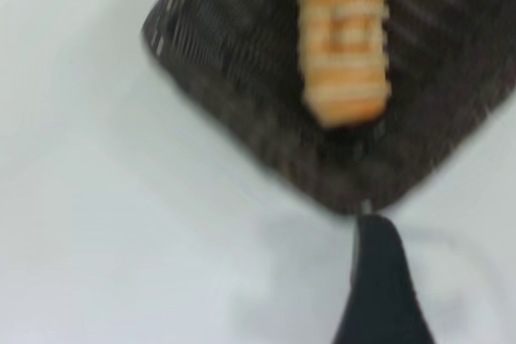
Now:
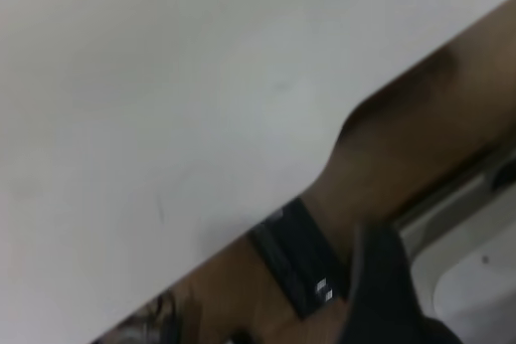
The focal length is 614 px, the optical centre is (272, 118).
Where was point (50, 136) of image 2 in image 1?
out of view
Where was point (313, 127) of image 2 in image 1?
out of view
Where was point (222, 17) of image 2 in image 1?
out of view
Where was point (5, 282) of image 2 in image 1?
out of view
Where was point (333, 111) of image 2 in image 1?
out of view
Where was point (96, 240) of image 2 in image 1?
out of view
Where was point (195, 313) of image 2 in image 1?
out of view
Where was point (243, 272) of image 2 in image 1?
out of view
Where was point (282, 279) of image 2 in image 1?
out of view
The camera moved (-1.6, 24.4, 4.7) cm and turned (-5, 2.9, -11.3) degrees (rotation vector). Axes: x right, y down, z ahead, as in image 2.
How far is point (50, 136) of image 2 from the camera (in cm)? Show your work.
Match in image 1: out of view, so can't triangulate
Depth ≈ 38.5 cm
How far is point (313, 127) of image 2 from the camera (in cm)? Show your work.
Match in image 1: out of view, so can't triangulate
Depth ≈ 38.7 cm
